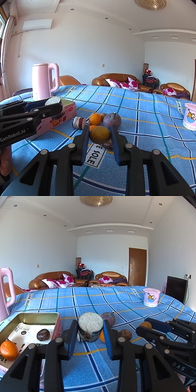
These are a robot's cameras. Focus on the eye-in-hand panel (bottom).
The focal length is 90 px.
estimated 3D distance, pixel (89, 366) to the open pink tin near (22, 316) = 25 centimetres
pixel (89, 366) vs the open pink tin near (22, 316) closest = pixel (89, 366)
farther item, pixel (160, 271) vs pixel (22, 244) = pixel (160, 271)
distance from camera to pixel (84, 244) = 422 centimetres
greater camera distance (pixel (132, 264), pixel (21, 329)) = pixel (132, 264)
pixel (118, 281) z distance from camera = 355 centimetres
